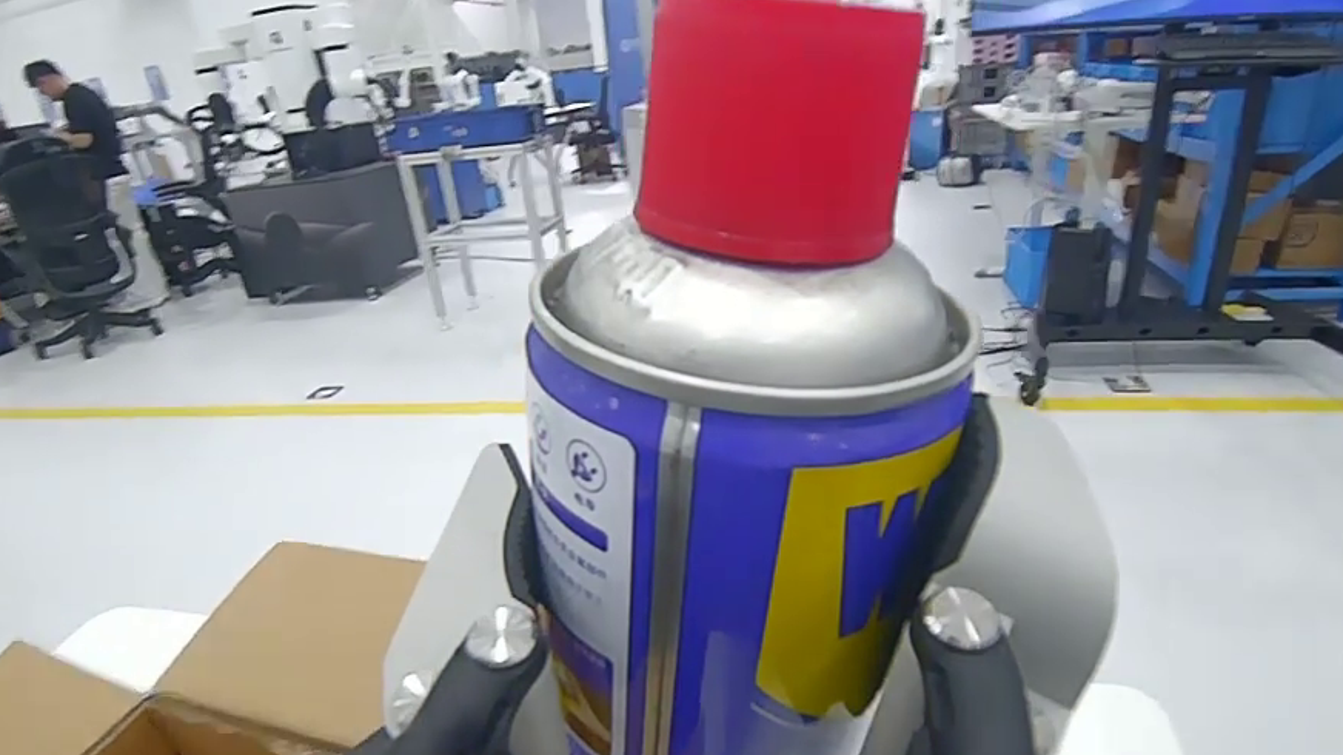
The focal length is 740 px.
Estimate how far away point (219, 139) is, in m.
4.049
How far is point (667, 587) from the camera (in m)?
0.093
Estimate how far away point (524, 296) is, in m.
3.788
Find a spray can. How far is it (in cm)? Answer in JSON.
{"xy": [749, 381], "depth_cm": 8.4}
